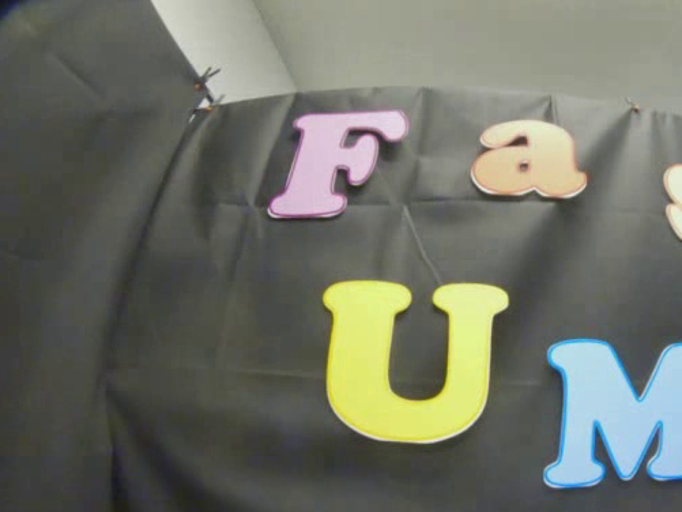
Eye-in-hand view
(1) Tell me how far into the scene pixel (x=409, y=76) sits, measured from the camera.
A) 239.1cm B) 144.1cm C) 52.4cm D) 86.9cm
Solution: A
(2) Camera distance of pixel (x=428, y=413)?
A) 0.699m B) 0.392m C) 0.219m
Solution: A
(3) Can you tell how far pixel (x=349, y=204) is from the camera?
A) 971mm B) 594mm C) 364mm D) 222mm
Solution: A
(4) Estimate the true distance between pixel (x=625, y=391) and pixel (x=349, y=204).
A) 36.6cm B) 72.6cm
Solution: B
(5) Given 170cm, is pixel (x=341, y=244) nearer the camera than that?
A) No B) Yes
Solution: B
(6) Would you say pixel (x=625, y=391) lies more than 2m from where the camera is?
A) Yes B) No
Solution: B
